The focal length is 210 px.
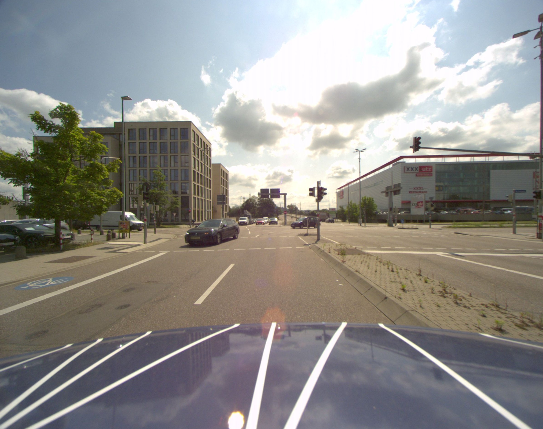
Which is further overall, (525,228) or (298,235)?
(525,228)

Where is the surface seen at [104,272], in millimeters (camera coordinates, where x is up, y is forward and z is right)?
(-1865, 6760, -5379)

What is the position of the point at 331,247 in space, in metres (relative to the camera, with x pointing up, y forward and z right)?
(-1.45, 8.96, 2.63)

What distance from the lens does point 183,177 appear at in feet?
178

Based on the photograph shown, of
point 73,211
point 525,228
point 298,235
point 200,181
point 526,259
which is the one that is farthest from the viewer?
point 200,181

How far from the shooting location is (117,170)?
12.8 metres

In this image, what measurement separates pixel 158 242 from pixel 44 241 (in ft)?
17.7

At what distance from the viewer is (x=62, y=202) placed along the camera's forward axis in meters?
9.58

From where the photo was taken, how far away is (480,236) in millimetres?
15390

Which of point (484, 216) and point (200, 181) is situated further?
point (200, 181)

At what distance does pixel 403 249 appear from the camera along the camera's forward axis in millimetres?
9755

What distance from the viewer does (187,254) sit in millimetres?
9596

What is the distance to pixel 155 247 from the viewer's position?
12.0 meters

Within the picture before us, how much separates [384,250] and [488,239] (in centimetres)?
1078

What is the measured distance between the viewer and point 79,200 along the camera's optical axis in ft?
41.1

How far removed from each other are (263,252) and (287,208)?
93.5 ft

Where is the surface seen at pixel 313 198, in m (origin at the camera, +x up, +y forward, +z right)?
(0.96, 12.51, 2.51)

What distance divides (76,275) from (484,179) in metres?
60.1

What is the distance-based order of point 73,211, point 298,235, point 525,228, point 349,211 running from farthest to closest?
point 349,211, point 525,228, point 298,235, point 73,211

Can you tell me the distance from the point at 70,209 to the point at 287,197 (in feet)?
101

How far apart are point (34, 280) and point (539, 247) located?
21604mm

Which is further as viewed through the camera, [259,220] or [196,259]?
[259,220]

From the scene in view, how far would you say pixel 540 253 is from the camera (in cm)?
922
